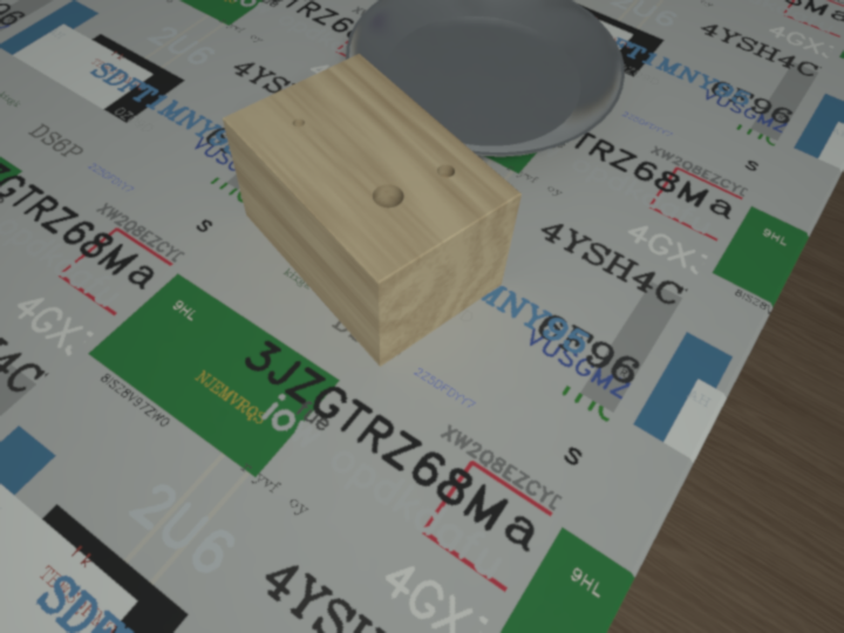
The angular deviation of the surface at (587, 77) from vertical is 60 degrees.
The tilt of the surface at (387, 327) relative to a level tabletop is 90 degrees.
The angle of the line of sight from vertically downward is 33 degrees.
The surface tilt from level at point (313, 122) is 0 degrees.
